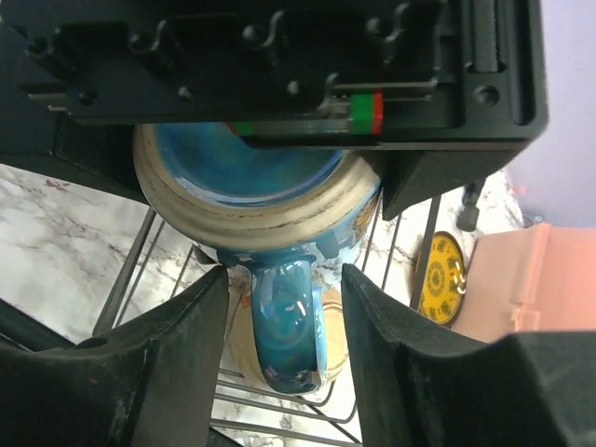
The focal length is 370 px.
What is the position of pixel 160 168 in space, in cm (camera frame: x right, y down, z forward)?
(-4.1, -1.7, 10.7)

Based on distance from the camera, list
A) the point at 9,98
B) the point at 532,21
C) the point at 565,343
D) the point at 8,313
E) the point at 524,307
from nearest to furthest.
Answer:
the point at 565,343 → the point at 532,21 → the point at 9,98 → the point at 8,313 → the point at 524,307

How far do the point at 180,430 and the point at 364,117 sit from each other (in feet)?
0.26

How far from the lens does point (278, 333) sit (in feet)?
0.37

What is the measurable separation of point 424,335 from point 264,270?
0.05 meters

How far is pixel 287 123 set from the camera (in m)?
0.07

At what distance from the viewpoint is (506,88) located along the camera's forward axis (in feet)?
0.22

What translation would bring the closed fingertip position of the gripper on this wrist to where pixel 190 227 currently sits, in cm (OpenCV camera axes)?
(-2.6, -1.9, -4.4)

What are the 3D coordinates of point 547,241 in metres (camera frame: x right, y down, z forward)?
(0.397, 0.026, 0.582)

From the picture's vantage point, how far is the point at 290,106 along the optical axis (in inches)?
2.42

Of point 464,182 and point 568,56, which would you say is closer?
point 464,182

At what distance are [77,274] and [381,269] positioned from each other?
0.36 metres

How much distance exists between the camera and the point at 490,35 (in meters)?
0.07

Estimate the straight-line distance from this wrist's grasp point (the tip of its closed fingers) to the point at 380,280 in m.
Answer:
0.36

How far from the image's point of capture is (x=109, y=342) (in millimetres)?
75

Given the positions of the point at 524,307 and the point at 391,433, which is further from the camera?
the point at 524,307

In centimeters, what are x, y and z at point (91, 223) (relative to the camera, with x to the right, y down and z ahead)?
(-15.4, -0.2, 26.7)

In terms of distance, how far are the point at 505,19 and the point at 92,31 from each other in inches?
3.05

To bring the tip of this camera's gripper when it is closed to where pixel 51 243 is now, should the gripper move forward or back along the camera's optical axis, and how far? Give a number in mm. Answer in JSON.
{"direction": "forward", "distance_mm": 101}

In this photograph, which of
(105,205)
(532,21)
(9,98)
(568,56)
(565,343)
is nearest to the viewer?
(565,343)

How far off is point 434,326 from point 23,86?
100mm

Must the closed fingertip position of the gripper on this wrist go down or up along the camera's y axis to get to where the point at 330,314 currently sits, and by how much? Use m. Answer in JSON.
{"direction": "down", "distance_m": 0.054}

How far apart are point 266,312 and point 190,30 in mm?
80

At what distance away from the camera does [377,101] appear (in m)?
0.06

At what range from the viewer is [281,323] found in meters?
0.11

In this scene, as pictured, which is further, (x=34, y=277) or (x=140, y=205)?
(x=140, y=205)

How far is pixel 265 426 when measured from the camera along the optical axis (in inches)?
14.10
